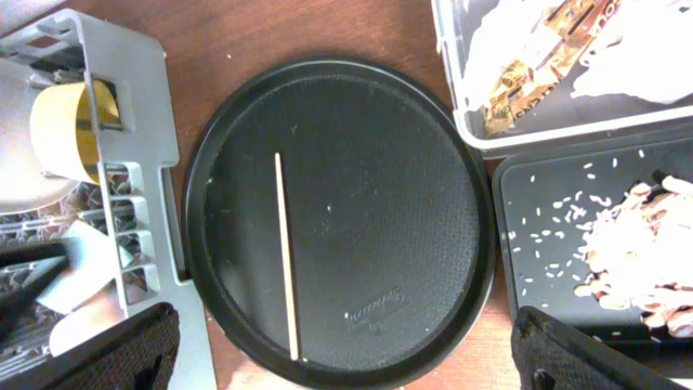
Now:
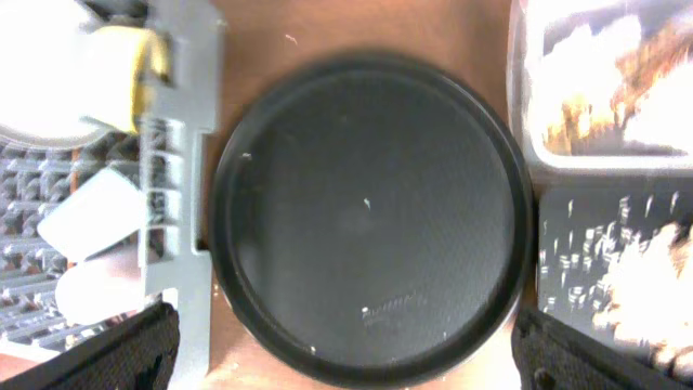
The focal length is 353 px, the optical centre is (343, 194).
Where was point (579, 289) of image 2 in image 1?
[556, 266]
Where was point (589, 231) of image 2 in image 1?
[556, 204]
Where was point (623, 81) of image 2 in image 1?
[559, 43]
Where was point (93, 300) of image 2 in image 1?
hidden
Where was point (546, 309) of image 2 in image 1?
[525, 291]
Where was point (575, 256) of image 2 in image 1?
[546, 232]
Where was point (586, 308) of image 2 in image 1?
[566, 281]
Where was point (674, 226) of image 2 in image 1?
[643, 187]
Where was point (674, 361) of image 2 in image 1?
[666, 326]
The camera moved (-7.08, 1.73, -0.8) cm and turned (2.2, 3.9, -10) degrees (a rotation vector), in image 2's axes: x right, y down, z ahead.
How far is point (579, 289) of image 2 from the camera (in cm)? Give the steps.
Same point in image 1: (556, 266)
Lens distortion: small
Corrected for the turn = (556, 266) rotated by (-2.2, -3.9, 10) degrees = (510, 310)
Disparity in x = 510 − 579 = -69 px
Pixels from centre = 510 − 343 = 167 px
Depth = (focal length × move right − pixels from centre × move ahead) ÷ disparity = (353 × (-7.08) − 167 × (-0.8)) ÷ (-69) = (-2499.24 − (-133.6)) ÷ (-69) = -2365.64 ÷ (-69) = 34.3 cm
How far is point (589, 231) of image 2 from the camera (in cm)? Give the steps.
Same point in image 1: (556, 204)
Lens distortion: small
Corrected for the turn = (556, 204) rotated by (-2.2, -3.9, 10) degrees = (519, 250)
Disparity in x = 519 − 589 = -70 px
Pixels from centre = 519 − 343 = 176 px
Depth = (focal length × move right − pixels from centre × move ahead) ÷ disparity = (353 × (-7.08) − 176 × (-0.8)) ÷ (-70) = (-2499.24 − (-140.8)) ÷ (-70) = -2358.44 ÷ (-70) = 33.7 cm
